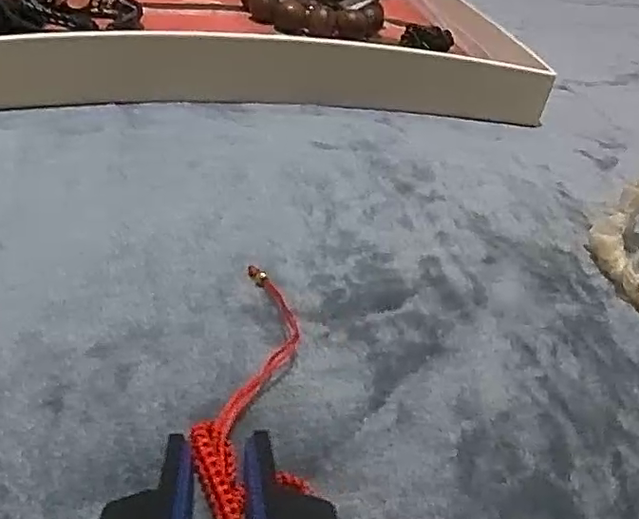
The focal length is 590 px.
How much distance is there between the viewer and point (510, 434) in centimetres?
15.2

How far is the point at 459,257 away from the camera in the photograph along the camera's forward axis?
7.93 inches

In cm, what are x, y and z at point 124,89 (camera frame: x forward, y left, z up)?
(23.4, 8.1, 7.4)

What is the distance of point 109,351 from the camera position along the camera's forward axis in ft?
0.465

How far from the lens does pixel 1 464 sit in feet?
0.367

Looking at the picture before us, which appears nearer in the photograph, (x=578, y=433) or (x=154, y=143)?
(x=578, y=433)

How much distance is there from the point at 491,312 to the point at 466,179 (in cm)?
7.9

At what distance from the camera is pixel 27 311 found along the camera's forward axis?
0.145 meters

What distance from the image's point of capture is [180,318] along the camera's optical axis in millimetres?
155

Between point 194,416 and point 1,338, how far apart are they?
56 millimetres

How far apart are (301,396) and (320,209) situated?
78 mm

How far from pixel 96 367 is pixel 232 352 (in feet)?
0.116

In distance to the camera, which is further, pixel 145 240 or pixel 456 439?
pixel 145 240

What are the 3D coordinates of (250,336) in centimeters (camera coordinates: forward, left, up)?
(15.5, 1.8, -2.1)

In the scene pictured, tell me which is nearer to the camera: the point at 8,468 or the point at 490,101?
the point at 8,468

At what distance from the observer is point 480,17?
0.355 m

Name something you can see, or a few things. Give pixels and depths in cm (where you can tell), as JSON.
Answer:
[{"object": "tray", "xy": [214, 86], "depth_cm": 24.5}, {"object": "red cord", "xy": [225, 481]}]

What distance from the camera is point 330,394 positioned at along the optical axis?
0.147 meters
